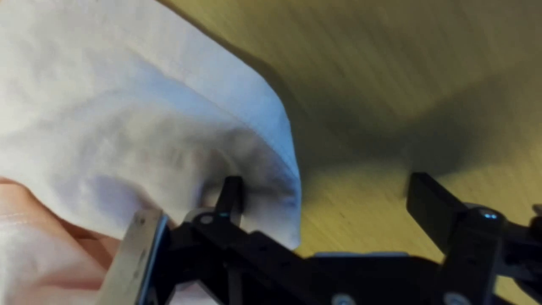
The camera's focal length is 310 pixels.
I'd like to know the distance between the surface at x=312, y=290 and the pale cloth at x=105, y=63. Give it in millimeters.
119 mm.

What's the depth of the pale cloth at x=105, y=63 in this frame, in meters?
0.13 m.

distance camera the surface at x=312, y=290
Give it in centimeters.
7 cm.

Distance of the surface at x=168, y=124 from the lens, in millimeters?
143 mm.

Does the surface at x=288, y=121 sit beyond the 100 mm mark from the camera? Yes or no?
Yes.

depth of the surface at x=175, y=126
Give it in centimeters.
14 cm.

